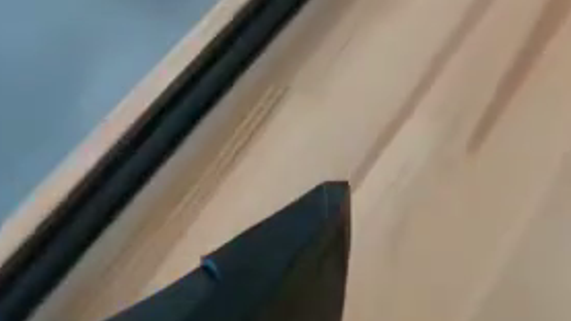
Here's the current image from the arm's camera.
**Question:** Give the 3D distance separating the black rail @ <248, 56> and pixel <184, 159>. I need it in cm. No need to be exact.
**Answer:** 7 centimetres

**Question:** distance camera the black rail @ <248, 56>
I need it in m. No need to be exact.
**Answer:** 0.41 metres

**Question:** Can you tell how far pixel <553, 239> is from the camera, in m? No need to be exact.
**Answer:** 0.35 metres

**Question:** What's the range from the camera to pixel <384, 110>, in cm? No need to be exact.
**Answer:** 39 centimetres

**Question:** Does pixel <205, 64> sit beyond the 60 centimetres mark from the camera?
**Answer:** nope

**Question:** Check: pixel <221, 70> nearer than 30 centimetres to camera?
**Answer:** nope

